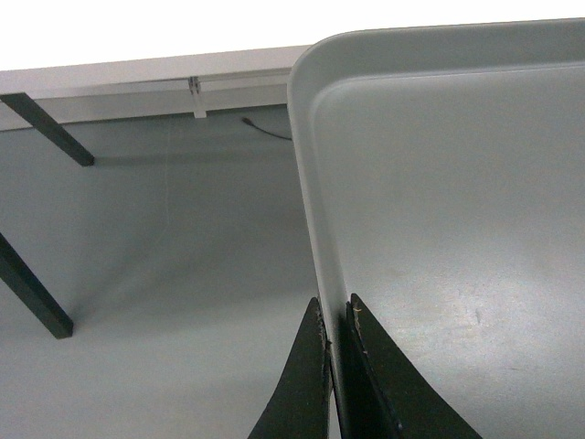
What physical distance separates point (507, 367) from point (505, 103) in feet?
0.34

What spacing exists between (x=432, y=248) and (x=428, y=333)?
27 millimetres

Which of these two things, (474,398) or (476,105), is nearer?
(474,398)

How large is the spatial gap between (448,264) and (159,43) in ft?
1.00

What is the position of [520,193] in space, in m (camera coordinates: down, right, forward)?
(-0.011, 0.075, 0.124)

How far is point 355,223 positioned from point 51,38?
335 millimetres

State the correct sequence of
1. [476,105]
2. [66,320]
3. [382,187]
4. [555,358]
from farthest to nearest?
[66,320] → [476,105] → [382,187] → [555,358]

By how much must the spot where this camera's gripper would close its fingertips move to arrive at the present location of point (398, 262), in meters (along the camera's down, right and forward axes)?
(-0.012, 0.022, 0.010)

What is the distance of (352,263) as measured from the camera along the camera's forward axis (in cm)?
10.8

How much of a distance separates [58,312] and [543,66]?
3.311ft

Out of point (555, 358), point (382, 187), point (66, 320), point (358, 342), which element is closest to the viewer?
point (358, 342)

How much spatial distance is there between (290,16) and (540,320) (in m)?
0.33

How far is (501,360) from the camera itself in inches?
3.92

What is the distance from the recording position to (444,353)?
10.0 centimetres

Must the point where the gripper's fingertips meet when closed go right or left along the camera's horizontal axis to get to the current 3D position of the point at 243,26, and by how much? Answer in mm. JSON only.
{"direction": "left", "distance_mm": 57}

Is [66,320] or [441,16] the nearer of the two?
[441,16]

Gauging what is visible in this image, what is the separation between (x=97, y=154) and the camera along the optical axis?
3.966 feet

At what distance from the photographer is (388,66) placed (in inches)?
5.81

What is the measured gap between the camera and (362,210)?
0.12 meters

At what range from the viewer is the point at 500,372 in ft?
0.32

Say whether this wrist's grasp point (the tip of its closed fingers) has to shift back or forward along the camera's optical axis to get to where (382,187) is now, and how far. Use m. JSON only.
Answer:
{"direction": "forward", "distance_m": 0.025}

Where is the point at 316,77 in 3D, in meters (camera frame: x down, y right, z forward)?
(-0.058, 0.007, 0.144)

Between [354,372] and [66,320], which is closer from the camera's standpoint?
[354,372]

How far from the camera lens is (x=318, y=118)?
14.2 cm

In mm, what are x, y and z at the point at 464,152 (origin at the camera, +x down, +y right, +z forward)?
(-27, 61, 134)

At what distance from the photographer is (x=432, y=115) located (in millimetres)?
143

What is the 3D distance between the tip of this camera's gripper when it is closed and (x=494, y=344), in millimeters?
47
